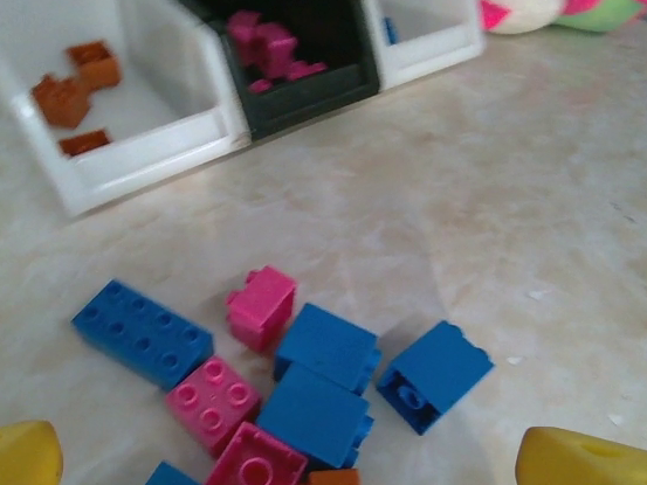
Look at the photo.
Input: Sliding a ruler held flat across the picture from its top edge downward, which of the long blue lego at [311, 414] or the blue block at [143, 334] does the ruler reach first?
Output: the blue block
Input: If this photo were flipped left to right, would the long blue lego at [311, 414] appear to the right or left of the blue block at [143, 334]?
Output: left
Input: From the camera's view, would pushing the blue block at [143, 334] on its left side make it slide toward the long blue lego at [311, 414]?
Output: yes
